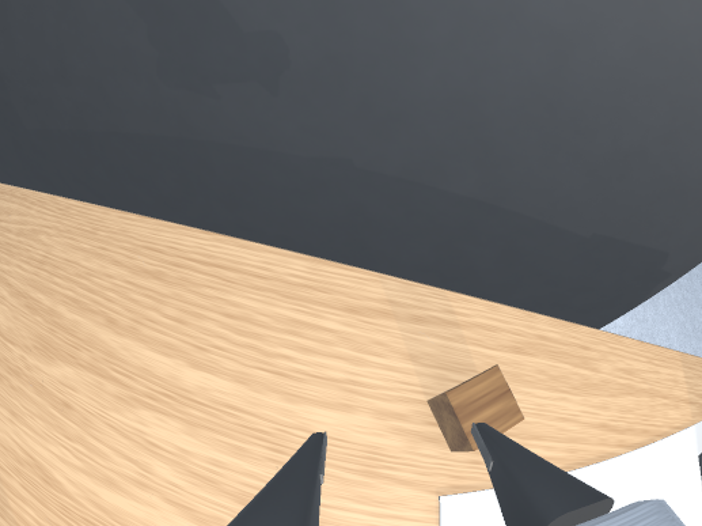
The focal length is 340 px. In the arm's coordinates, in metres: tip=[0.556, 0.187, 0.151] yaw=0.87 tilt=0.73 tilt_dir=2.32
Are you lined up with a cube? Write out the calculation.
Cube: at (475, 407)
Where the gripper would land if lowered straight down: (361, 440)
Offset right in the picture ~ 0.064 m
Offset up in the picture ~ 0.014 m
Picture right, in the arm's axes = (cos(yaw), sin(yaw)) = (cos(0.87), sin(0.87)) = (0.645, 0.764)
Picture up, in the arm's axes = (-sin(yaw), cos(yaw)) = (-0.764, 0.645)
Move = offset right * picture right + offset up * picture up = 0.064 * (0.645, 0.764) + 0.014 * (-0.764, 0.645) = (0.031, 0.058) m
Target = tip + move = (0.556, 0.187) + (0.031, 0.058) = (0.587, 0.245) m
Distance to move = sqrt(0.031**2 + 0.058**2) = 0.066 m
Lined up (within 0.02 m)? 0.066 >= 0.02, so no
